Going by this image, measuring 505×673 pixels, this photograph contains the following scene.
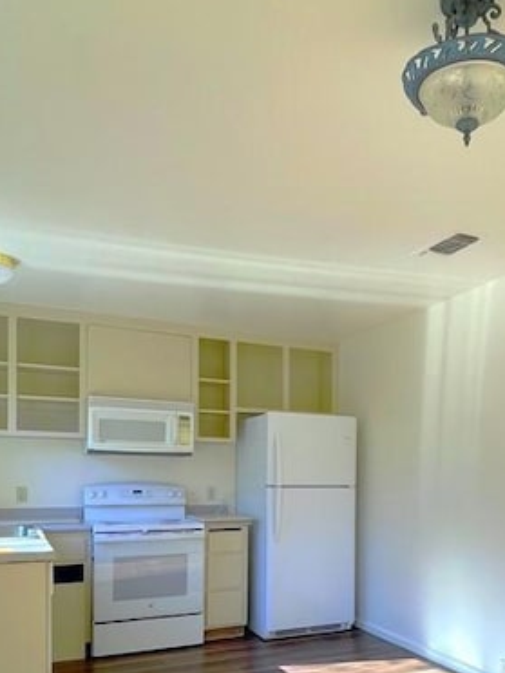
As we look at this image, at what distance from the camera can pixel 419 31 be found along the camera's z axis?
1.85 m

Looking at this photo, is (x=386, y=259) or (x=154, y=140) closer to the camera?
(x=154, y=140)

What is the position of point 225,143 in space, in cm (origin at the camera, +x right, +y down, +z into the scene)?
(-7, -63, 252)

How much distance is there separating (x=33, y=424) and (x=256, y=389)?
1.77 meters

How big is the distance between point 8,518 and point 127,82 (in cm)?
361

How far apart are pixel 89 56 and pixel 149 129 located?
385 mm

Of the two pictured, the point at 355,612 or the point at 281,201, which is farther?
the point at 355,612

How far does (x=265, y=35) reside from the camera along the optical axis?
6.35 feet

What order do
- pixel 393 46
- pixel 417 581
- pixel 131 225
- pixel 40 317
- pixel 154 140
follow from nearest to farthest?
1. pixel 393 46
2. pixel 154 140
3. pixel 131 225
4. pixel 417 581
5. pixel 40 317

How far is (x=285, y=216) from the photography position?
10.3 feet

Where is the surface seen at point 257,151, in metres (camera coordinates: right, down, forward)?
(0.05, -0.62, 2.56)

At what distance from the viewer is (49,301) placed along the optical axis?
486 centimetres

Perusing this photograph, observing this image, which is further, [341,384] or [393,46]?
[341,384]

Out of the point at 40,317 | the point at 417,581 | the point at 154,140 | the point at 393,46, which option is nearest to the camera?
the point at 393,46

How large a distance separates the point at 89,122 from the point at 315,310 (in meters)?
2.50

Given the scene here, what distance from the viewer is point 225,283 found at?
164 inches

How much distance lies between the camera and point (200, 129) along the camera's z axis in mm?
2442

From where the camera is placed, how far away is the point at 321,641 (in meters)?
4.49

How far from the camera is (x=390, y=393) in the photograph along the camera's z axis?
4.86 m

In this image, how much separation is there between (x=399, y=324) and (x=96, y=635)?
3106 mm

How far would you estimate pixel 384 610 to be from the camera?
14.8ft

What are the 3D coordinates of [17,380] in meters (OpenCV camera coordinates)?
(-1.66, 0.39, 4.96)

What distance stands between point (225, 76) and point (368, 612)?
4.03 metres
